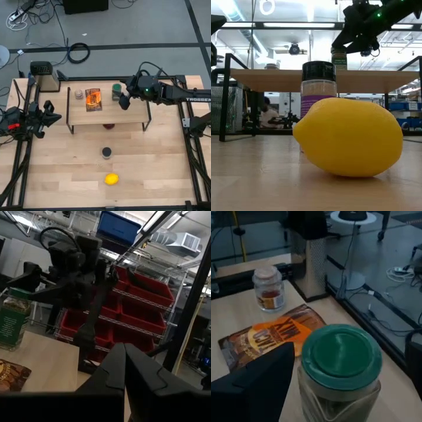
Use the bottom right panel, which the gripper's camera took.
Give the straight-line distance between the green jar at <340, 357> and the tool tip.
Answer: 1.2 cm
